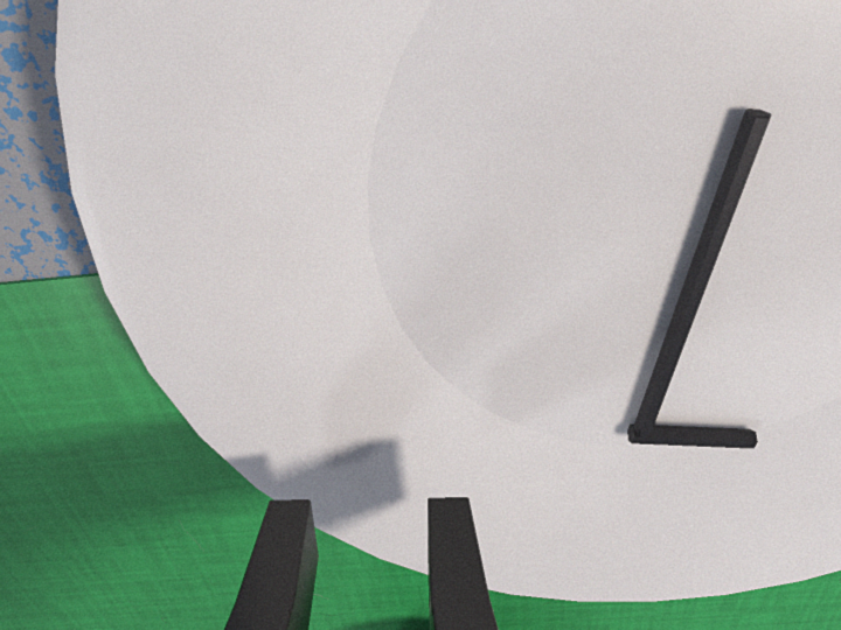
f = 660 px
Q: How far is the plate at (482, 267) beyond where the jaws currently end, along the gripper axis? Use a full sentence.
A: The along-axis distance from the fingertips to the plate works out to 2.5 cm.
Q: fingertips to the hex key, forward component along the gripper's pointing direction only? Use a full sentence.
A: Projected onto the approach axis, the distance from the fingertips to the hex key comes to 2.0 cm.
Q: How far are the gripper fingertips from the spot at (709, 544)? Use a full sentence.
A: Measured from the fingertips, the spot at (709, 544) is 9.5 cm away.
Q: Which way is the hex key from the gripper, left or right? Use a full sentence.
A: To reach the hex key, the hand has to go right.
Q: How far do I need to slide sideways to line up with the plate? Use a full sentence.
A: To line the gripper up with the plate, it needs to move 2.4 cm right.
